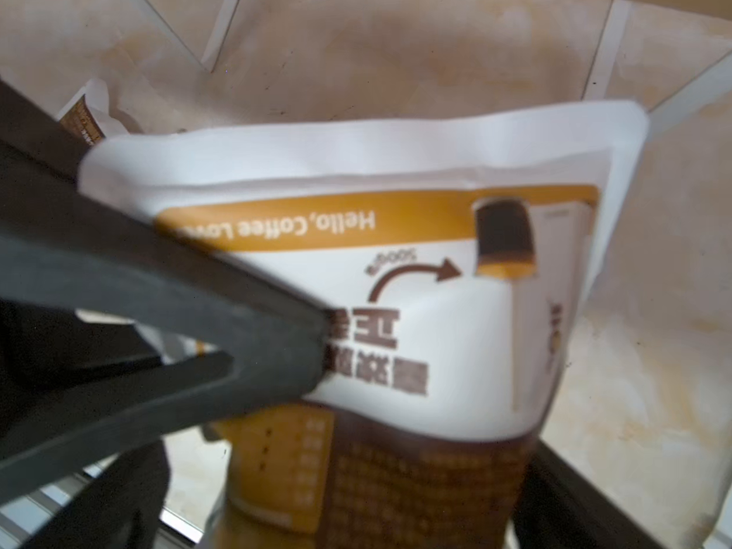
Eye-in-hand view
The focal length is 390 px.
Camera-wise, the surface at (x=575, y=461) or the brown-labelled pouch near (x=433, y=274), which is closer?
The brown-labelled pouch near (x=433, y=274).
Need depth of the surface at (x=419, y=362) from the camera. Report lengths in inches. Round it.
3in.
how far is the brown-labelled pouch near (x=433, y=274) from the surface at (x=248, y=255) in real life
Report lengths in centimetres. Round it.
3cm.
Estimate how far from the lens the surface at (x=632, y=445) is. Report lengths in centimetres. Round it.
27cm.
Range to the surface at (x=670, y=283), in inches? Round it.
11in.
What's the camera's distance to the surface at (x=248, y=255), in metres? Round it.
0.07m.
